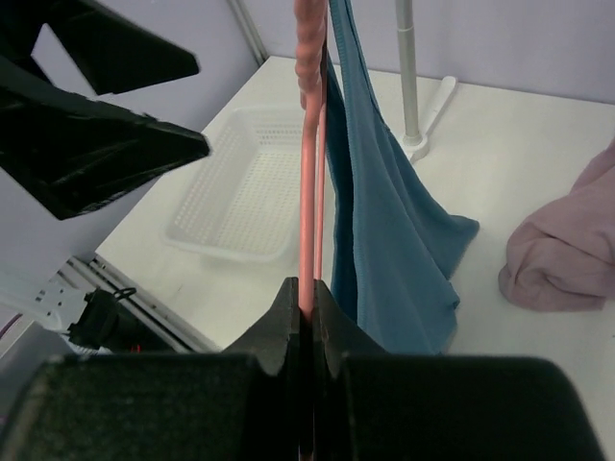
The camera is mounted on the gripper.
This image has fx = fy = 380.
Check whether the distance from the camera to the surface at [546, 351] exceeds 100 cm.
No

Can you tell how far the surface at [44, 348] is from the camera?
Looks like 74.9 cm.

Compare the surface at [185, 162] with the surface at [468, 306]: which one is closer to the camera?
The surface at [185, 162] is the nearer one.

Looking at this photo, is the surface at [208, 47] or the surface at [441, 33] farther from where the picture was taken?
The surface at [208, 47] sits farther back.

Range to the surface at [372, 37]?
About 82.1 cm.

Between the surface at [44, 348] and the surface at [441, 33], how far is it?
Roughly 100.3 cm in a straight line.

